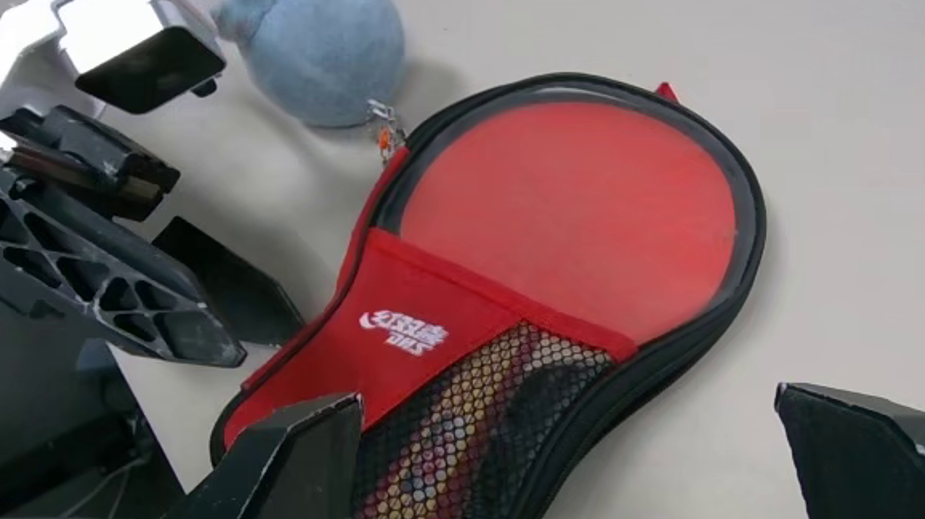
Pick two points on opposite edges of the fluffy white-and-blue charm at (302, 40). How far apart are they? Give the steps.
True size ≈ 8.3 cm
Endpoints: (231, 40), (403, 40)
Apparent size = 403 - 231 = 172 px
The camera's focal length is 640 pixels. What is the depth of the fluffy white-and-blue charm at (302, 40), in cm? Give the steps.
Depth = focal length × true size / apparent size = 640 × 8.3 / 172 = 30.9 cm
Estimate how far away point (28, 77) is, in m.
0.189
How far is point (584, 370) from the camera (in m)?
0.236
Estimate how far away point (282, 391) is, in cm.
23.5
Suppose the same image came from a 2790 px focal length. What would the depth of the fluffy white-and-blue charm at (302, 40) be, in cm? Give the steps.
Depth = focal length × true size / apparent size = 2790 × 8.3 / 172 = 134.6 cm
